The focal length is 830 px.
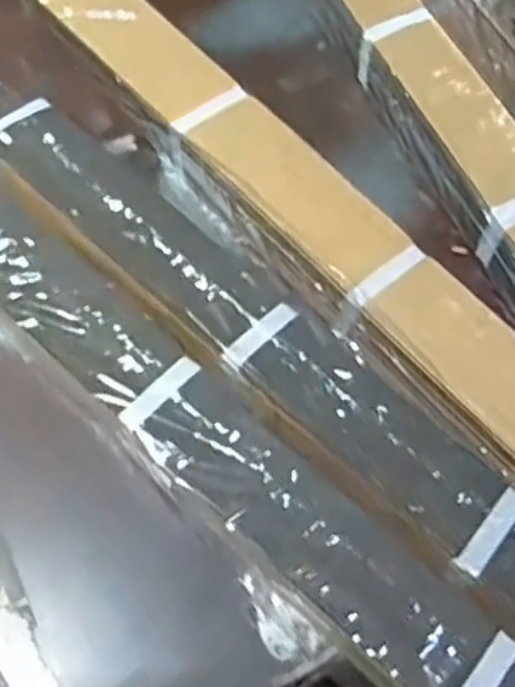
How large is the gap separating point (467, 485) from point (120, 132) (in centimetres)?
57.6

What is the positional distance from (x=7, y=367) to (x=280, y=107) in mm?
453

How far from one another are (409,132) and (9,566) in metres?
0.609

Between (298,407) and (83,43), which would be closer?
(298,407)

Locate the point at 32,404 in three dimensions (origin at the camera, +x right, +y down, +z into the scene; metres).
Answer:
(-0.214, 0.055, 0.832)

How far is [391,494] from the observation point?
0.685m

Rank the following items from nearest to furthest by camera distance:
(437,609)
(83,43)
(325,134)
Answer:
(437,609)
(83,43)
(325,134)

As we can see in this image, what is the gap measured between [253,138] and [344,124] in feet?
0.698

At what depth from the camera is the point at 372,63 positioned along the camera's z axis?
94.3cm

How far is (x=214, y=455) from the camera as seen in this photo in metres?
0.698

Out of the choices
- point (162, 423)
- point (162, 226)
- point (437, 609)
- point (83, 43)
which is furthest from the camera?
point (83, 43)

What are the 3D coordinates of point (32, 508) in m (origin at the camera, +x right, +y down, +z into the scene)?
(-0.200, 0.144, 0.791)

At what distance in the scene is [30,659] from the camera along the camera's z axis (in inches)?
28.67

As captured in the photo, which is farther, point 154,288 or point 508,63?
point 508,63

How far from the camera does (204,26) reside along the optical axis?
1.110m

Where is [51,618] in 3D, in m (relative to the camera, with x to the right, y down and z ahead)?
(-0.168, 0.224, 0.743)

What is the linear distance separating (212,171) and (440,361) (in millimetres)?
311

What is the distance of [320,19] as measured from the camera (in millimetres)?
1055

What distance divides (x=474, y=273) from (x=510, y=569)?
0.349 metres

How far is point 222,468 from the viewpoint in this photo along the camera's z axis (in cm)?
69.4

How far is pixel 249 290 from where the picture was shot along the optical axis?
766 mm

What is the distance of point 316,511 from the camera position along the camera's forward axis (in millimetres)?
674
